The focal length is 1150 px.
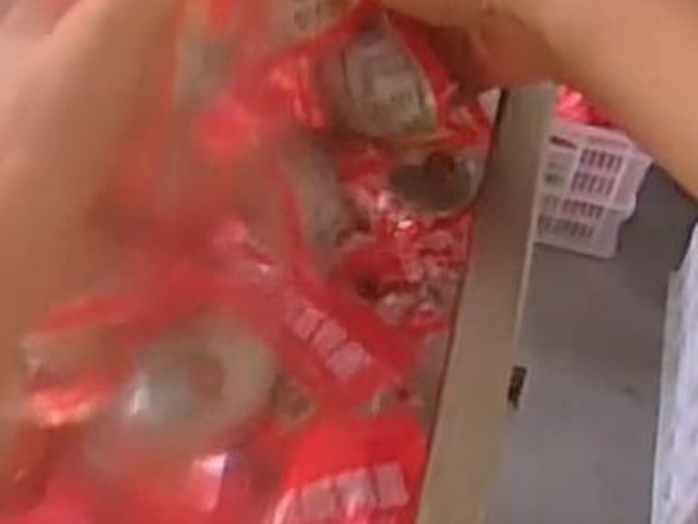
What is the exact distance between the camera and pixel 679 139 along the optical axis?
33.7 centimetres

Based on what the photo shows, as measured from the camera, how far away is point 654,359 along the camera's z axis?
174.1 cm

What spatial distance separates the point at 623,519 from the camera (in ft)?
4.928

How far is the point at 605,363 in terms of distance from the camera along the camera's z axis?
179.5 centimetres

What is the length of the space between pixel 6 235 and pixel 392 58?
0.172 meters

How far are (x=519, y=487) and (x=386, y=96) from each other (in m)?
1.161

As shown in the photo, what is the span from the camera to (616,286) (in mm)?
1763

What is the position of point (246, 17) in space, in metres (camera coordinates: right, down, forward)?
(-0.035, -0.083, 0.381)

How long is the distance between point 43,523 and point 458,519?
14.9cm

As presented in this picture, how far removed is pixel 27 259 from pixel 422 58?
0.174m

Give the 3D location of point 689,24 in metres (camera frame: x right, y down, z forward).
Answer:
(0.098, -0.068, 0.324)

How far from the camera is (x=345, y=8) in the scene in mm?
399

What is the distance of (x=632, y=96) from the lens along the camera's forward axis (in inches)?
13.44

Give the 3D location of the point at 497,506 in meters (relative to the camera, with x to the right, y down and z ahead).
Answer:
(0.187, 0.304, 1.487)

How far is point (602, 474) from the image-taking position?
151.8 centimetres

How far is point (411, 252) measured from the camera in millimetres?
483

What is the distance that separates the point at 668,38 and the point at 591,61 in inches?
1.00
